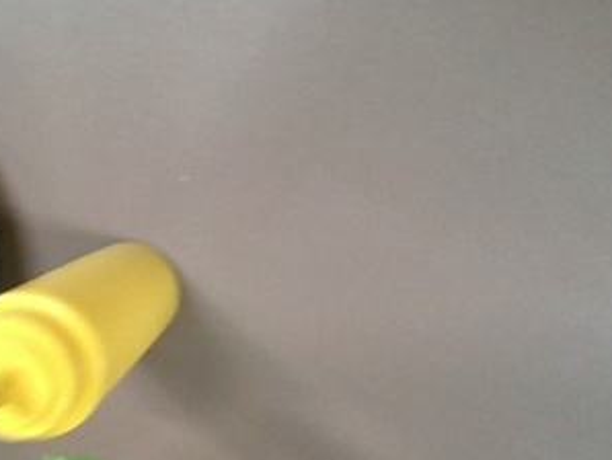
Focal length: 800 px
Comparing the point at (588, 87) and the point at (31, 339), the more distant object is the point at (588, 87).
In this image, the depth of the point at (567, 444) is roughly 14.4 inches.
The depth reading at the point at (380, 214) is 14.1 inches.
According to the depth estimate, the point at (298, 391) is 14.5 inches from the camera.
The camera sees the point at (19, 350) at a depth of 8.6 inches.
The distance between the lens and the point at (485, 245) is 14.1 inches.
